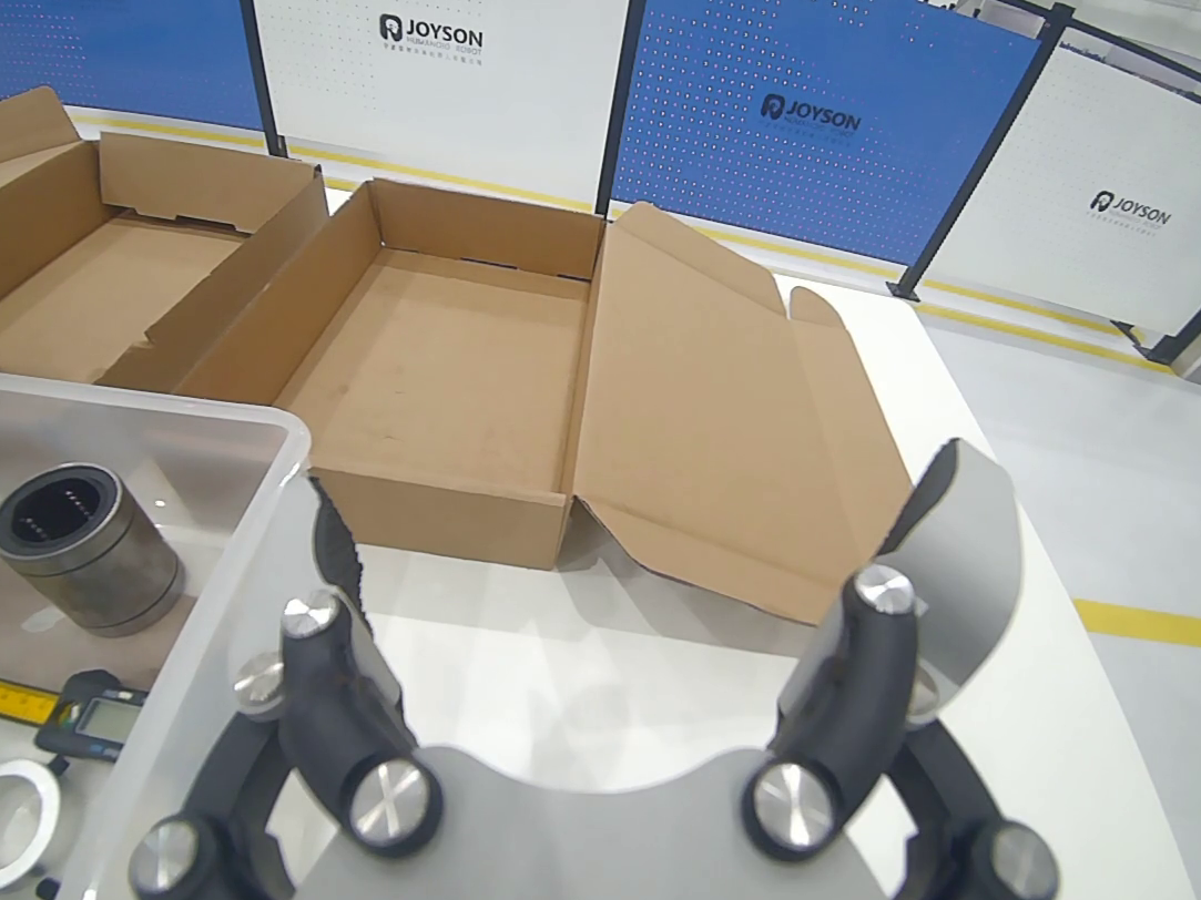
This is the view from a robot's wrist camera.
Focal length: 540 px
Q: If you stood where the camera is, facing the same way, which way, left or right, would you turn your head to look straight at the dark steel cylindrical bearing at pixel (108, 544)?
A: left
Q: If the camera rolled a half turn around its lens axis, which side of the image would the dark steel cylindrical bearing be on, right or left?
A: right
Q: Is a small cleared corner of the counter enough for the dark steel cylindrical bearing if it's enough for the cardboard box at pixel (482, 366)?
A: yes
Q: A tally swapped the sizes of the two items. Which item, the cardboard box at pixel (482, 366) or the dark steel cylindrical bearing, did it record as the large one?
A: the dark steel cylindrical bearing
